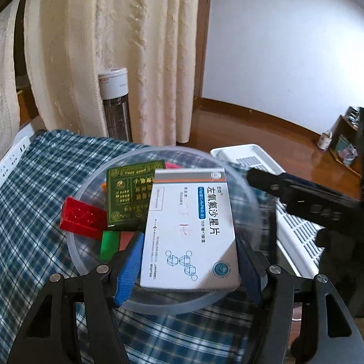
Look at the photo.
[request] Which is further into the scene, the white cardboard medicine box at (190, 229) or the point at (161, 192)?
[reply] Of the two, the white cardboard medicine box at (190, 229) and the point at (161, 192), the farther is the point at (161, 192).
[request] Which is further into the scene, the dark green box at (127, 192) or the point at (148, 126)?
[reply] Of the two, the dark green box at (127, 192) and the point at (148, 126), the farther is the point at (148, 126).
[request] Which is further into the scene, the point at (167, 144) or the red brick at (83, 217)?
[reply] Of the two, the point at (167, 144) and the red brick at (83, 217), the farther is the point at (167, 144).
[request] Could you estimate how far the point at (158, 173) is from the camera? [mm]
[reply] Relative to the camera, the point at (158, 173) sits at a depth of 141 millimetres.
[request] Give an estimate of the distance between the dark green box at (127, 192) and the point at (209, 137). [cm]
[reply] The segment joining the dark green box at (127, 192) and the point at (209, 137) has a length of 173.8 centimetres.
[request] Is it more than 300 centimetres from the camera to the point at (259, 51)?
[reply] Nope.
